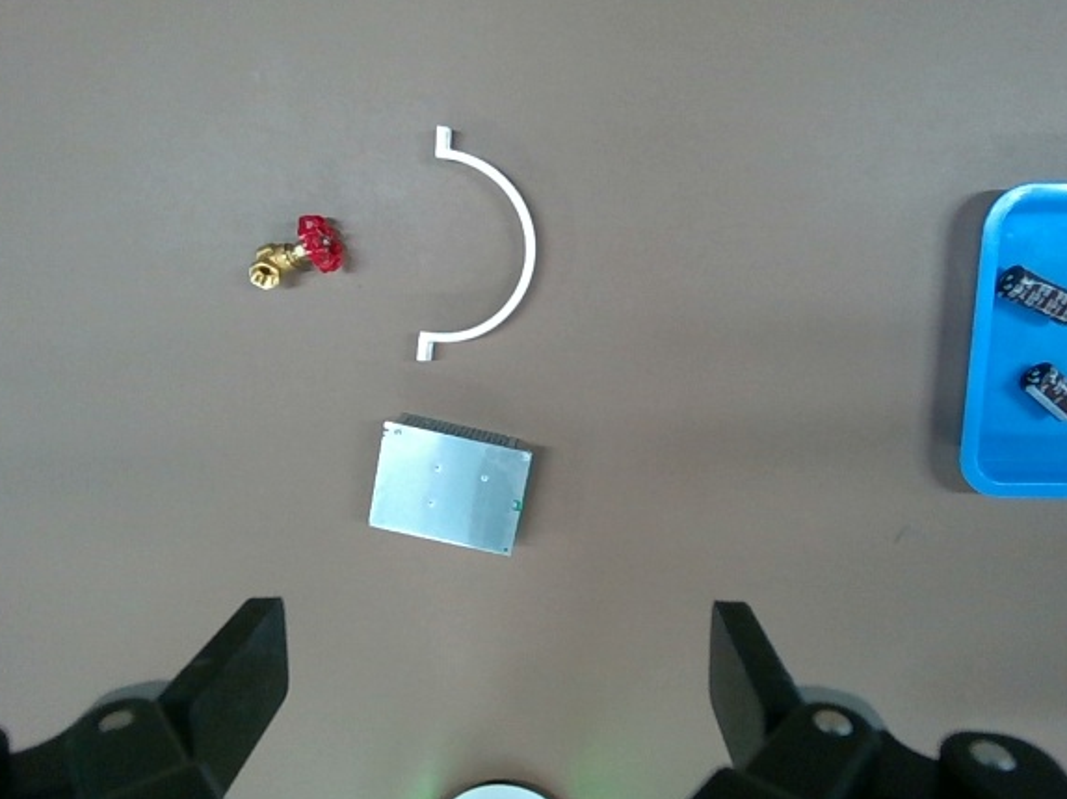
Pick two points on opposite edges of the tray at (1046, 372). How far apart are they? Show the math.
Actual span ≈ 26.1 cm
Opposite edges: (1046, 184), (1046, 497)
Span in the image = 497 - 184 = 313 px
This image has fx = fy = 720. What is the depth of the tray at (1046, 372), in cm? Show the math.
Depth = focal length × actual span / span in the image = 720 × 26.1 / 313 = 60.0 cm
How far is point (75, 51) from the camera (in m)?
0.613
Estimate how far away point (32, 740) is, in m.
0.734
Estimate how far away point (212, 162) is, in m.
0.625
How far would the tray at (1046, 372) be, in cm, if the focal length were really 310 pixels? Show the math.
Depth = focal length × actual span / span in the image = 310 × 26.1 / 313 = 25.8 cm
